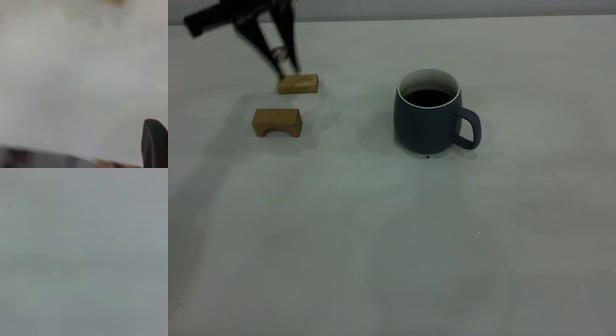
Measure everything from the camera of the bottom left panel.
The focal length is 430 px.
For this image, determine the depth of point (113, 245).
58.1 centimetres

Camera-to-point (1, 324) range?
49.9 centimetres

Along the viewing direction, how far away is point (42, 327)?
50.2 centimetres

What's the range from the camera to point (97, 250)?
57.4 centimetres

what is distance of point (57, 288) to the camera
53.5 centimetres

